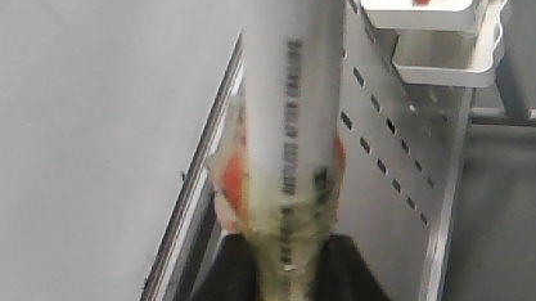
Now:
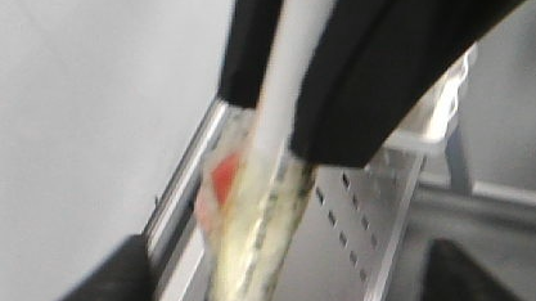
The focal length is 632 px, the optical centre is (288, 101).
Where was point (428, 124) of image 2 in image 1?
[473, 56]
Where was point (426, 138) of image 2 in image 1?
[472, 70]
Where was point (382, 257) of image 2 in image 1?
[442, 198]
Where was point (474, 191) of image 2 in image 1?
[532, 117]
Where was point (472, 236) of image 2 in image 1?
[535, 165]
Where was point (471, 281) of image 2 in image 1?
on the gripper
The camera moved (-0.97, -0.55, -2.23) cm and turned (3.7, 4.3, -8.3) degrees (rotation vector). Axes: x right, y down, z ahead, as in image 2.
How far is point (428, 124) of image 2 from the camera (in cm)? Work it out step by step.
Match in image 1: (473, 56)
Lens distortion: small
Without the rotation = (473, 56) rotated by (-3.7, -4.3, 8.3) degrees = (424, 120)
Parallax in x = 424 − 428 = -4 px, too small to triangulate
Estimated depth ≈ 58.6 cm
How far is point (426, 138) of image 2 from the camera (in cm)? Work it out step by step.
Match in image 1: (472, 70)
Lens distortion: small
Without the rotation = (472, 70) rotated by (-3.7, -4.3, 8.3) degrees = (421, 134)
Parallax in x = 421 − 426 = -5 px, too small to triangulate
Estimated depth ≈ 57.6 cm
